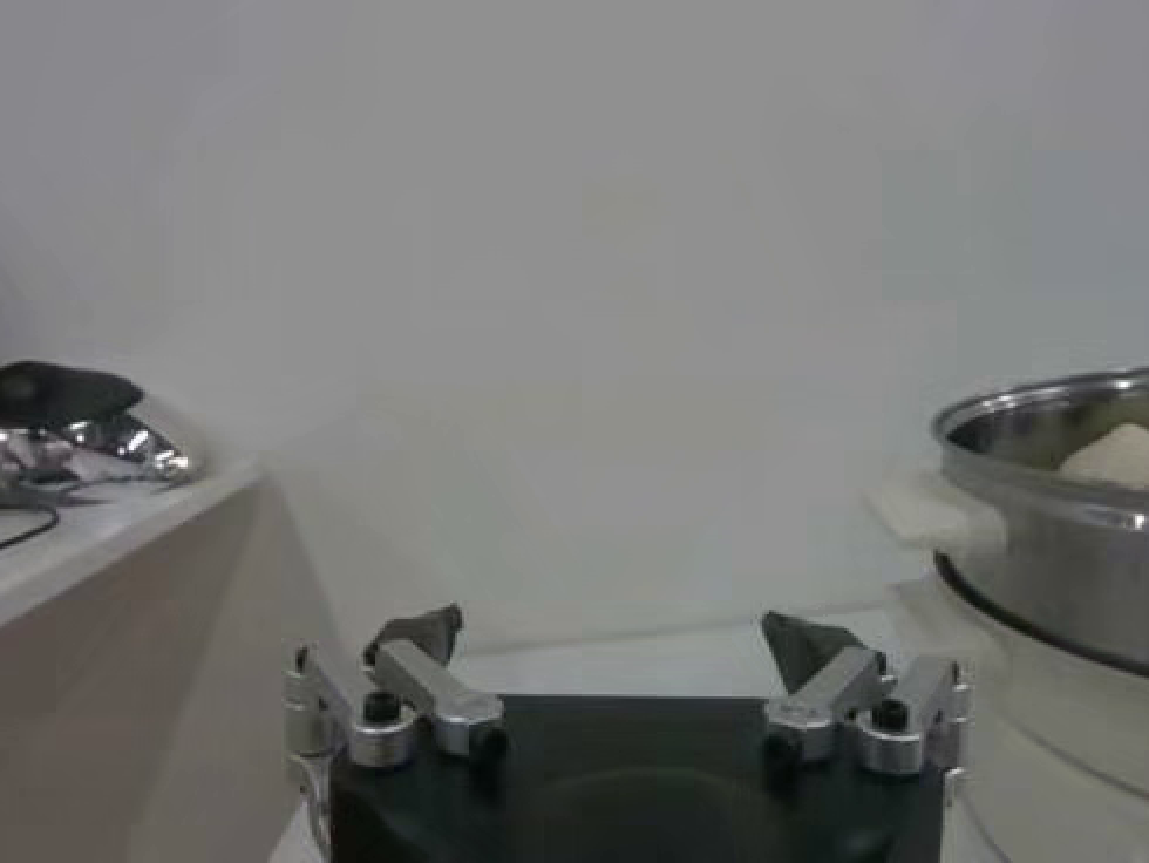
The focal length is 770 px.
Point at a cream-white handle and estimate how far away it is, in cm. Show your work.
Location: (939, 519)
Opposite edges: (881, 485), (992, 552)
Size in pixels = sqrt((992 - 881)**2 + (552 - 485)**2) = 130 px
Actual size ~ 6.5 cm
Depth = focal length * actual size / size in pixels = 770 * 6.5 / 130 = 38.5 cm
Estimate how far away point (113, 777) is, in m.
0.777
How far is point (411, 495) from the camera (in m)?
0.699
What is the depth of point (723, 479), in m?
0.688
